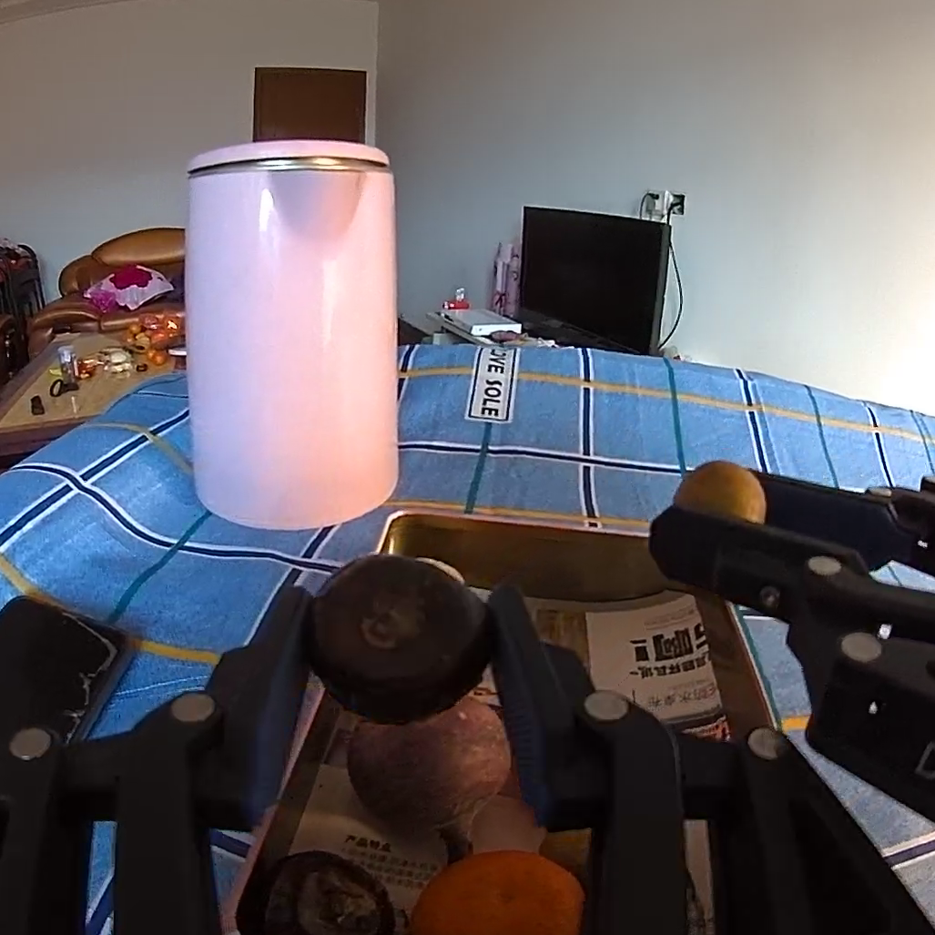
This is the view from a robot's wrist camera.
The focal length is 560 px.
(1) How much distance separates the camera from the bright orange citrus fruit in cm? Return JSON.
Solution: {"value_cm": 10.1}
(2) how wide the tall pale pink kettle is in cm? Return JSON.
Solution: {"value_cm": 12.3}
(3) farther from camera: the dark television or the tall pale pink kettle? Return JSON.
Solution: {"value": "dark television"}
